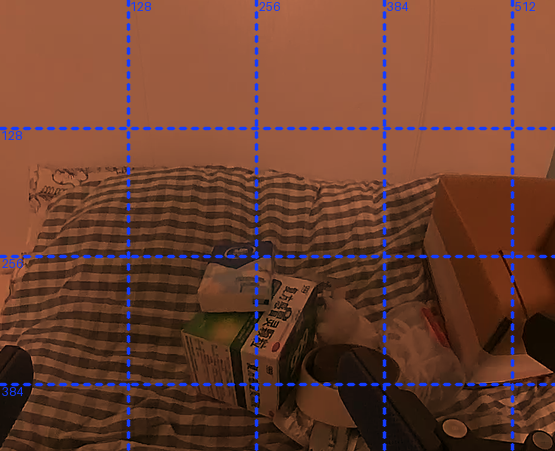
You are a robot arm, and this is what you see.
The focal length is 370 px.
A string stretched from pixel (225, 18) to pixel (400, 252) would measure 34 centimetres.
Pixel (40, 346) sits 27 centimetres from the camera.
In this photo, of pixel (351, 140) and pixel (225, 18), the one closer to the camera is pixel (225, 18).
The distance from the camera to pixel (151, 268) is 34 centimetres.
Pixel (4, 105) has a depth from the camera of 39 centimetres.
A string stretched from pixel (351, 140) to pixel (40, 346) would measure 45 centimetres.
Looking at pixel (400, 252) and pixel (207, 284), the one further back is pixel (400, 252).
